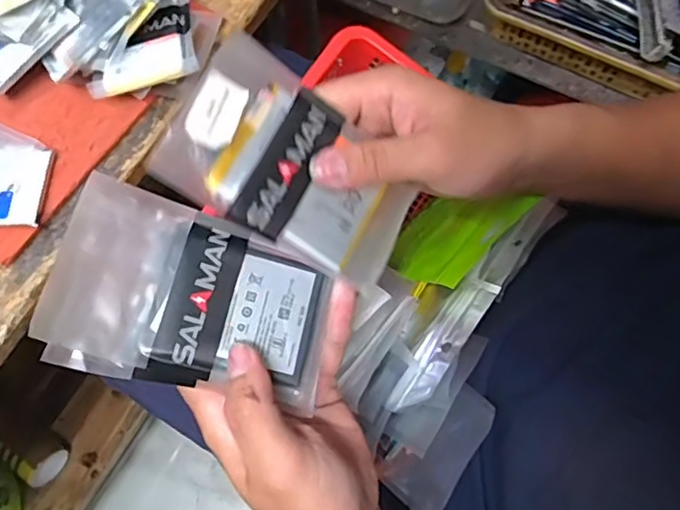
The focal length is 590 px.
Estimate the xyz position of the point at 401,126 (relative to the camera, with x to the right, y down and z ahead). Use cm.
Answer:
(3.3, -6.8, 31.3)

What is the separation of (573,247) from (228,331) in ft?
0.762

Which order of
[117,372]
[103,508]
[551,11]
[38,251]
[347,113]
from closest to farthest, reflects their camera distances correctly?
[117,372] → [347,113] → [38,251] → [551,11] → [103,508]

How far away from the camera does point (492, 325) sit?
1.232ft

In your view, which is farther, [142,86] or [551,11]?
[551,11]

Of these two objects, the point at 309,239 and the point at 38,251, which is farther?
the point at 38,251

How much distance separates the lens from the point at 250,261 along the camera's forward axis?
303mm

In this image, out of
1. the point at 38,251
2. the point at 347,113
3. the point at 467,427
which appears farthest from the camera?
the point at 38,251

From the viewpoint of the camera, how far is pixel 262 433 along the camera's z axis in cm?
26.0

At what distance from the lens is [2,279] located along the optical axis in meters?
0.408

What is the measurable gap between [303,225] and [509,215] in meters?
0.153

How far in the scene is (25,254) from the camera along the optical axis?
41.6cm

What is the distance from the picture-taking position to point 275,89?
297 millimetres

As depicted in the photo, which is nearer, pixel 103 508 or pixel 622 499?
pixel 622 499

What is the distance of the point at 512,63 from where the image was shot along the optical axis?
667 millimetres

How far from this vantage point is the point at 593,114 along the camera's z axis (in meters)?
0.342

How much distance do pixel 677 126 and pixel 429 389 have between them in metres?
0.222

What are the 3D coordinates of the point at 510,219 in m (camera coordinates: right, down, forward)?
(0.110, -0.023, 0.379)

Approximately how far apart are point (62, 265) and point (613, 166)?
310 millimetres

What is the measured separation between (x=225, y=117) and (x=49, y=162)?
0.702ft

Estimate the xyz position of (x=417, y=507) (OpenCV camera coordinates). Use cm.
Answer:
(4.8, 15.5, 35.8)

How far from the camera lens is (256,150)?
0.952 feet

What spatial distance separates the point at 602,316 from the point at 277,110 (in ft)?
0.723
